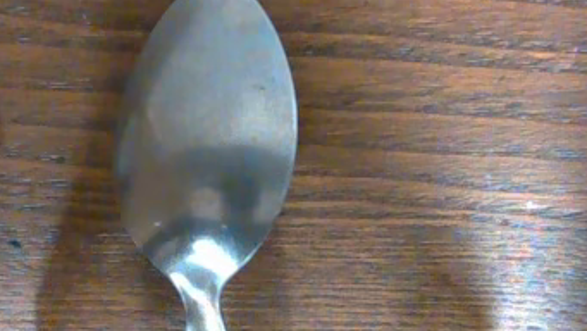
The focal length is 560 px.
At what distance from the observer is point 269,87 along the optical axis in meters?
0.086

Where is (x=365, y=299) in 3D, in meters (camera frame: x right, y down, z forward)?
(0.013, 0.024, 0.099)

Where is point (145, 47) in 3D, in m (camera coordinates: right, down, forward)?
(-0.023, -0.018, 0.088)

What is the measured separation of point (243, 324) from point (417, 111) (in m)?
0.048

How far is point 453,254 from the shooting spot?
0.098 m

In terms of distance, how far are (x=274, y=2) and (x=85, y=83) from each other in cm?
3.3

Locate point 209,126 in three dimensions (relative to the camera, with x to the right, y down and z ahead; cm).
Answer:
(-1.3, -0.6, 8.4)

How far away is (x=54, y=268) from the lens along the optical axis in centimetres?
9.6

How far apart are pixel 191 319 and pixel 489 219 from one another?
5.3 centimetres

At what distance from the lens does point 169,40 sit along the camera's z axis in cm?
8.6

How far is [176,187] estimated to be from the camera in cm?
8.4

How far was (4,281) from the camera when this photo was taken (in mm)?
96

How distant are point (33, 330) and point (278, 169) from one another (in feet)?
0.180

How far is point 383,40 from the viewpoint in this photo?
0.090 meters

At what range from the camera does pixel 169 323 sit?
0.323 feet

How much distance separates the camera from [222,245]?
0.278 ft

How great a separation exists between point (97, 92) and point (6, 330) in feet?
0.155

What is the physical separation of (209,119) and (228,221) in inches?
0.61
